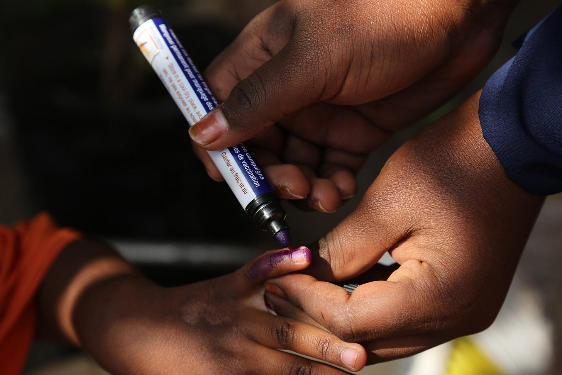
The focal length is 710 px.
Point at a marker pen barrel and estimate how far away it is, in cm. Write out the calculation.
Location: (198, 108)
Opposite edges: (137, 8), (287, 244)
Size in the image = √((287 - 137)² + (244 - 8)²) = 280 px
Real size ≈ 12.0 cm
Depth = focal length × real size / size in the image = 710 × 12.0 / 280 = 30.4 cm
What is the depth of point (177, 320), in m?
0.308
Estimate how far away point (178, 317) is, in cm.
30.8
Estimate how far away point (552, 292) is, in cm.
38.5
